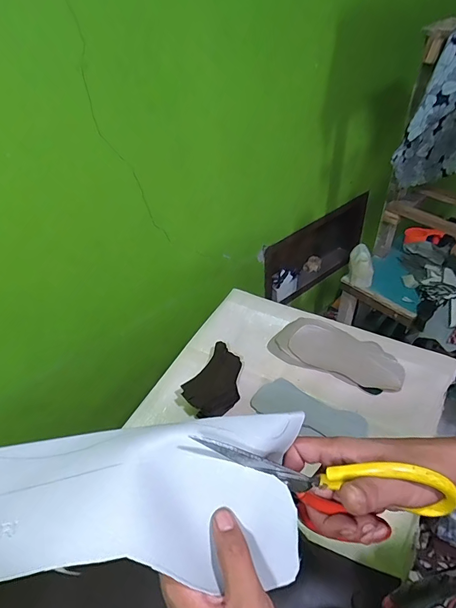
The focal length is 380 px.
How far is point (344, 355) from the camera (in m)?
0.922
